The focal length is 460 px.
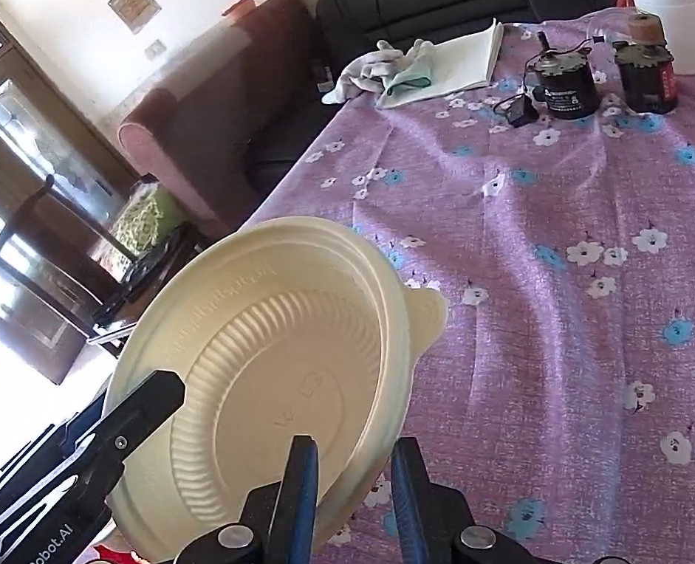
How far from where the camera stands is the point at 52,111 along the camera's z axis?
267.1cm

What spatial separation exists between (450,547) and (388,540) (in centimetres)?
18.3

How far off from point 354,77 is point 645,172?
498 mm

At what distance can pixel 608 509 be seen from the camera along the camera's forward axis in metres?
0.172

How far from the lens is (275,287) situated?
20.9 centimetres

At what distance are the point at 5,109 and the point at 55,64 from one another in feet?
1.642

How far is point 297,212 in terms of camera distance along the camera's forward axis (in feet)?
1.728

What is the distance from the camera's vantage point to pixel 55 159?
273.5 centimetres

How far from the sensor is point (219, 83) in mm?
1433

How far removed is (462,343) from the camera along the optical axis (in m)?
0.295

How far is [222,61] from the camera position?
1439mm

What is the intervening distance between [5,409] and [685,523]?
3.404m

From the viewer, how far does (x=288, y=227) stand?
0.631 feet

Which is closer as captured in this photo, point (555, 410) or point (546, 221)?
point (555, 410)

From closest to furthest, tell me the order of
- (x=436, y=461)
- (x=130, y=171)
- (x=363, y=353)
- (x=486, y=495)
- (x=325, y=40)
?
(x=363, y=353) → (x=486, y=495) → (x=436, y=461) → (x=325, y=40) → (x=130, y=171)

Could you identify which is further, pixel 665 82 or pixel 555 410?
pixel 665 82

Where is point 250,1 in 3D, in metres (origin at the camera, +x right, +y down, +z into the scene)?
(-0.392, -1.171, 1.583)

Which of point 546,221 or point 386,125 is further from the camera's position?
point 386,125

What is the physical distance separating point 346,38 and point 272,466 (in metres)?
1.707

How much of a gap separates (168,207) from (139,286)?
0.995ft

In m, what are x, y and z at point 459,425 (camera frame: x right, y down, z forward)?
(0.067, 0.085, 0.257)

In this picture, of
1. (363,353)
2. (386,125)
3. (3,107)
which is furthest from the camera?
(3,107)

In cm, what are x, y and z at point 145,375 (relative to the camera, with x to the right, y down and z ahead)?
(-9.7, 4.3, 19.8)
